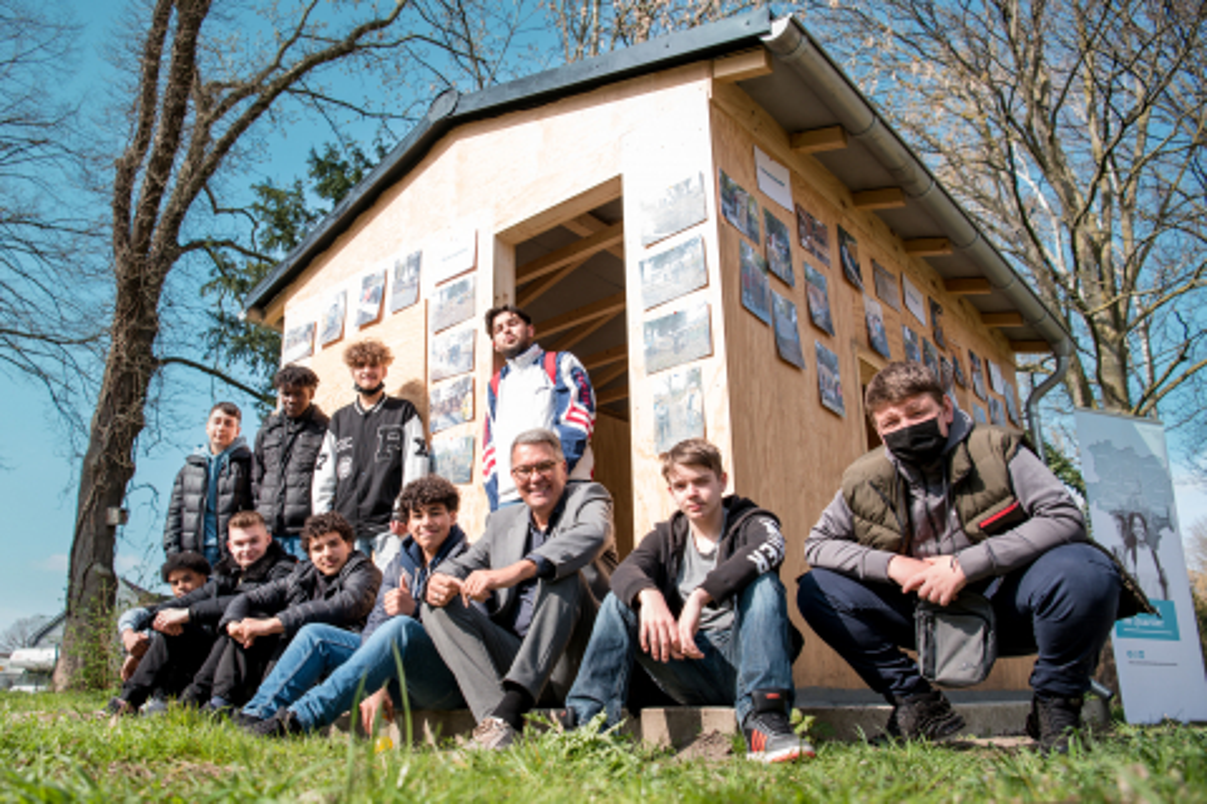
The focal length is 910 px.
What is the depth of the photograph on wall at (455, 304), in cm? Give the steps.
Edges: (473, 276), (431, 331)
True size ≈ 46.0 cm
Apparent size = √((473 - 431)² + (331 - 276)²) = 69 px
Depth = focal length · true size / apparent size = 910 · 46.0 / 69 = 606.7 cm
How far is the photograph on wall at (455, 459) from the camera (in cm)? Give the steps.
Edges: (458, 436), (458, 484)
True size ≈ 29.6 cm
Apparent size = 484 - 436 = 48 px
Depth = focal length · true size / apparent size = 910 · 29.6 / 48 = 561.2 cm
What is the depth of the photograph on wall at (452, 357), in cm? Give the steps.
Edges: (452, 329), (452, 376)
True size ≈ 30.4 cm
Apparent size = 376 - 329 = 47 px
Depth = focal length · true size / apparent size = 910 · 30.4 / 47 = 588.6 cm
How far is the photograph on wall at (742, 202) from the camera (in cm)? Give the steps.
Edges: (720, 171), (758, 243)
True size ≈ 43.8 cm
Apparent size = √((758 - 720)² + (243 - 171)²) = 81 px
Depth = focal length · true size / apparent size = 910 · 43.8 / 81 = 492.1 cm
